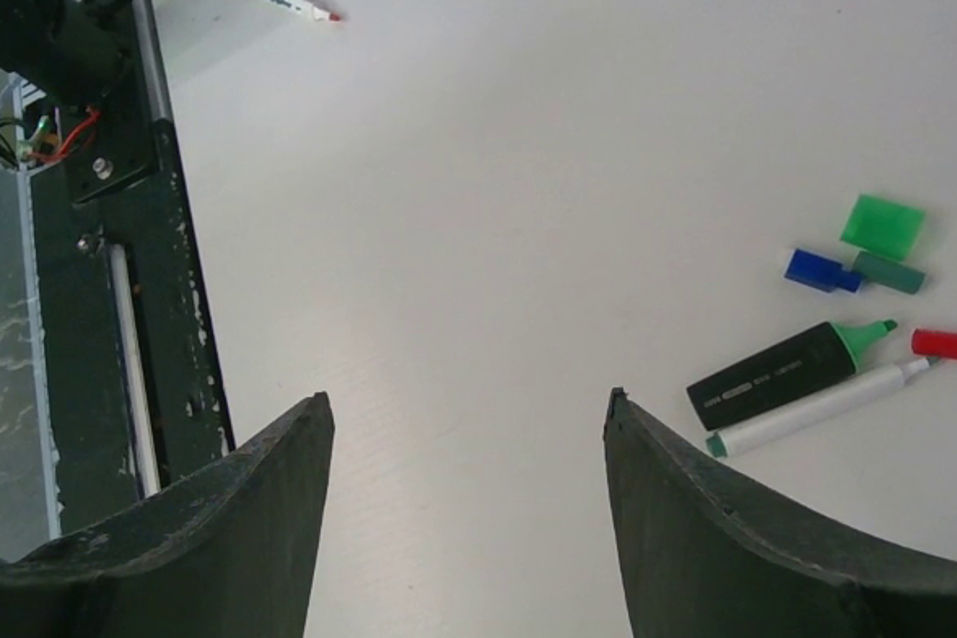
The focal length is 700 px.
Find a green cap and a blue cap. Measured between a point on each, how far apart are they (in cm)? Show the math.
Green cap: at (856, 334), depth ~ 32.5 cm
Blue cap: at (812, 269), depth ~ 33.9 cm
Offset across the image ~ 3.4 cm
Depth offset = 33.9 - 32.5 = 1.4 cm
Straight-line distance = sqrt(offset across the image**2 + depth offset**2) = sqrt(3.4**2 + 1.4**2) = 3.7 cm
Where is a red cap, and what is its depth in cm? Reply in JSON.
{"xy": [951, 345], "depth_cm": 31.6}
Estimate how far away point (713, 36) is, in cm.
40.0
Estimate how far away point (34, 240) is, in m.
0.497
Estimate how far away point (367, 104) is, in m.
0.454
